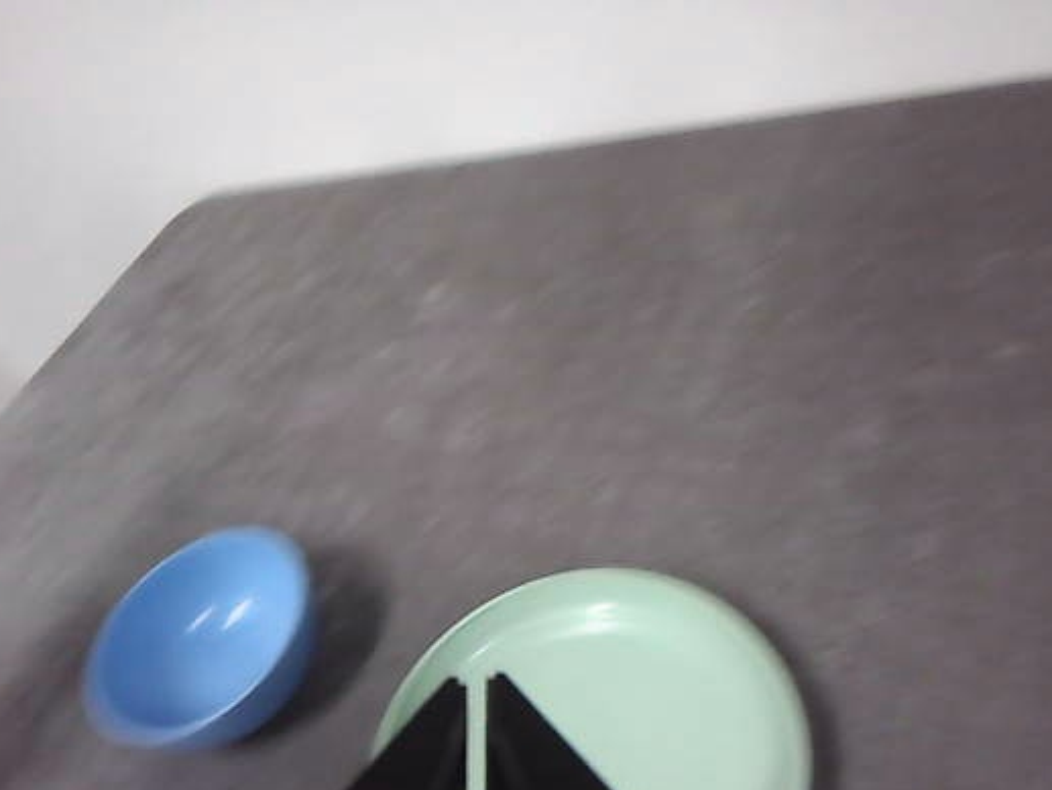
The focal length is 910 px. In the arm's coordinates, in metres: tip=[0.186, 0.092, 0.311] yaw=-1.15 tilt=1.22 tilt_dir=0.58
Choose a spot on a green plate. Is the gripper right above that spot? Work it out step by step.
Green plate: at (660, 736)
Spot straight below the gripper: below the image
Error right in the image ≈ -0.027 m
Error up in the image ≈ 0.160 m
Image right, in the arm's axes = (cos(yaw), sin(yaw)) = (cos(-1.15), sin(-1.15)) = (0.408, -0.913)
Image up, in the arm's axes = (-sin(yaw), cos(yaw)) = (0.913, 0.408)
Move = error right × image right + error up × image up = -0.027 × (0.408, -0.913) + 0.160 × (0.913, 0.408) = (0.135, 0.090) m
Target = tip + move = (0.186, 0.092) + (0.135, 0.090) = (0.321, 0.182) m
Length of the move = √(0.135² + 0.090²) = 0.162 m
Lined up (within 0.02 m)? 0.162 ≥ 0.02, so no
